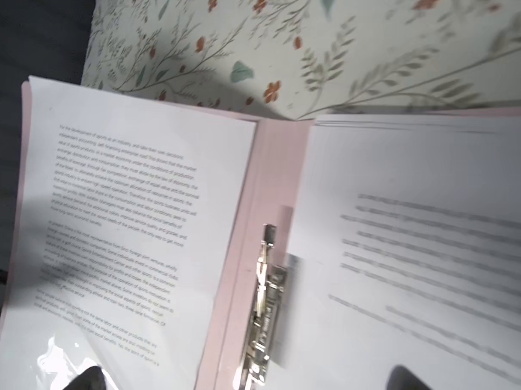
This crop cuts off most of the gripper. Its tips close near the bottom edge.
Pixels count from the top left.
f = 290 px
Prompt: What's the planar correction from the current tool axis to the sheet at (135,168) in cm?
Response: Left by 9.4 cm and up by 1.2 cm

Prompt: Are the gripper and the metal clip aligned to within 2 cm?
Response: No

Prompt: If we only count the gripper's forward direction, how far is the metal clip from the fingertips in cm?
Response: 10.2 cm

